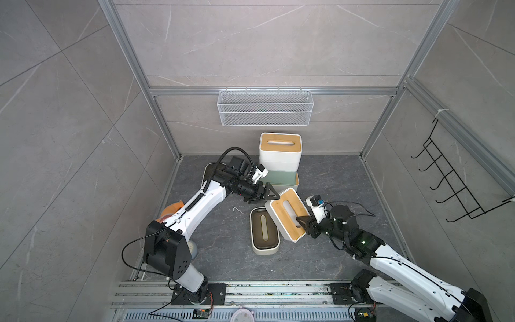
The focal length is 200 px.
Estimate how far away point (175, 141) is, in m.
1.193
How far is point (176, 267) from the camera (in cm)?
44.0
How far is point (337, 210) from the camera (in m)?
0.606
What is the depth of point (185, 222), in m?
0.461
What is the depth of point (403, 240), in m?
0.941
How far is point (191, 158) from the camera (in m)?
1.223
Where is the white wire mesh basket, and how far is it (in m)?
(245, 112), 1.008 m
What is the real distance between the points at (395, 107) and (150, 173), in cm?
127.6
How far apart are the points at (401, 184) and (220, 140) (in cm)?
97.8
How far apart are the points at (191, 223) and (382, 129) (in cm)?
111.2
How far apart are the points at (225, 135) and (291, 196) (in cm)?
58.4
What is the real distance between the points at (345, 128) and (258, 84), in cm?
55.1
